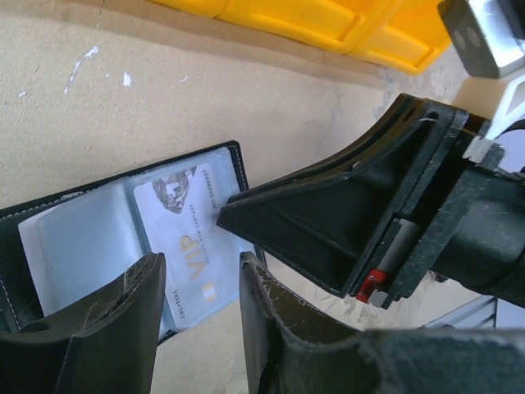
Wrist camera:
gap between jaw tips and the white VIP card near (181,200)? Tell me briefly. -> It's 2.5in.
